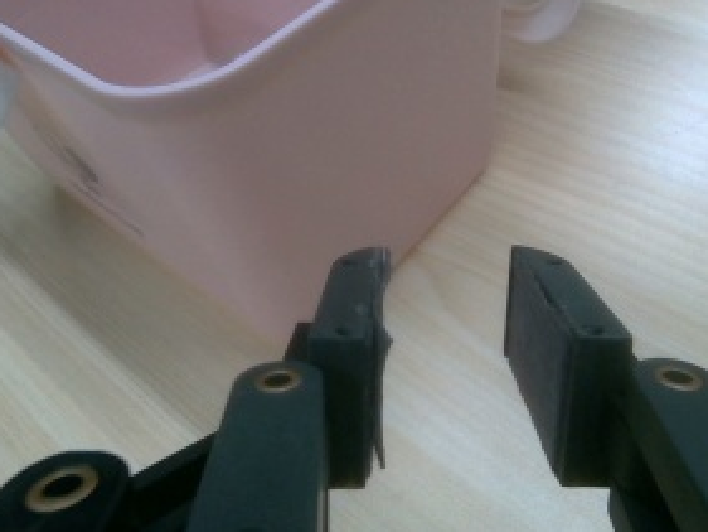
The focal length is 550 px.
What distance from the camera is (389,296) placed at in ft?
0.769

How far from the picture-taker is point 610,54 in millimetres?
307

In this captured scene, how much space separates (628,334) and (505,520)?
12.8 centimetres

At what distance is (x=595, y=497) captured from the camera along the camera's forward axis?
175 mm

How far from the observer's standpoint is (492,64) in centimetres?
21.6

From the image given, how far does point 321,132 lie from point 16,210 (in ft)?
0.740

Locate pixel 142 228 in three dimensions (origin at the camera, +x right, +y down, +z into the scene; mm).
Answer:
(-84, -15, 227)

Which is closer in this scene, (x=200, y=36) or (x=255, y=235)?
(x=255, y=235)

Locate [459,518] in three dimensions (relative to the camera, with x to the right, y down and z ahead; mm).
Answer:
(35, 83, 179)

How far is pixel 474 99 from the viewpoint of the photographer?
0.723 feet

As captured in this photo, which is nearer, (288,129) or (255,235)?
(288,129)

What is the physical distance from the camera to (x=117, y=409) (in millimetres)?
224

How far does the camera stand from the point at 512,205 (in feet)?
0.829

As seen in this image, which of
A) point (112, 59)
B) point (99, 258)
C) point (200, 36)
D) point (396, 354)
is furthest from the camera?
point (200, 36)

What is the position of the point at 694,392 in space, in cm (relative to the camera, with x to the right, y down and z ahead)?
(4.1, 1.5, 6.4)

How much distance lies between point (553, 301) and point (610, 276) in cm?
16.1

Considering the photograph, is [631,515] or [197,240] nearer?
[631,515]

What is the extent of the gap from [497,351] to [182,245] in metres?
0.124

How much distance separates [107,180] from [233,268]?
62 millimetres

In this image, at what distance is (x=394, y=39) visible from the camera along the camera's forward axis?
0.160m

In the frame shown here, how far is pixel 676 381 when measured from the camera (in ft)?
0.221

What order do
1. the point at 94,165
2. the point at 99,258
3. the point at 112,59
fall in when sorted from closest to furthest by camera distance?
the point at 94,165, the point at 99,258, the point at 112,59

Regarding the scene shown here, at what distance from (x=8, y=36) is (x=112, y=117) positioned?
0.040m
